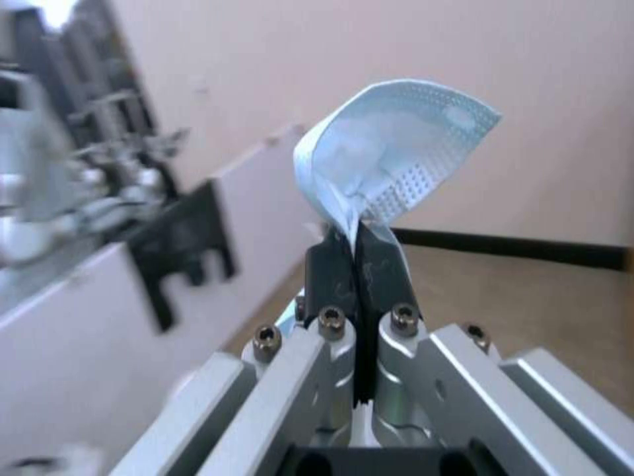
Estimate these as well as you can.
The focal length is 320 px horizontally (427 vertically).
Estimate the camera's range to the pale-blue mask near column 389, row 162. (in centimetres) 13.7 centimetres
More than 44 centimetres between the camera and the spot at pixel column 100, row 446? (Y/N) Y
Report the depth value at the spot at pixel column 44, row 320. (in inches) 27.7 inches
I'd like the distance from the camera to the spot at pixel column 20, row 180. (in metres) 0.902 metres
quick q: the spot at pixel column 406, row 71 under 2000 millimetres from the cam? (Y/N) Y
